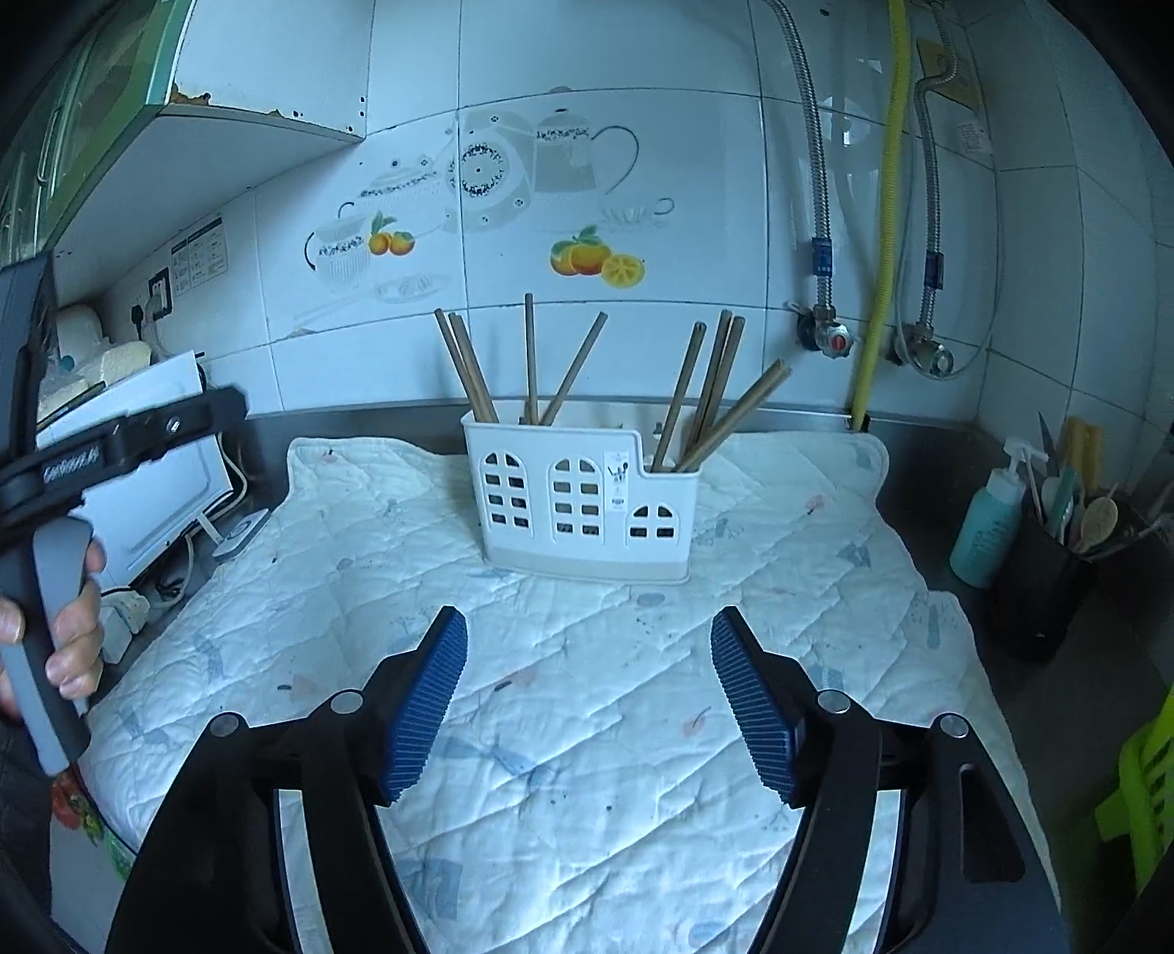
breadth of the white utensil holder: 0.18 m.
the white utensil holder camera depth: 0.36 m.
the white quilted cloth at (588, 803) to the white utensil holder at (569, 501) dist: 0.23 m.
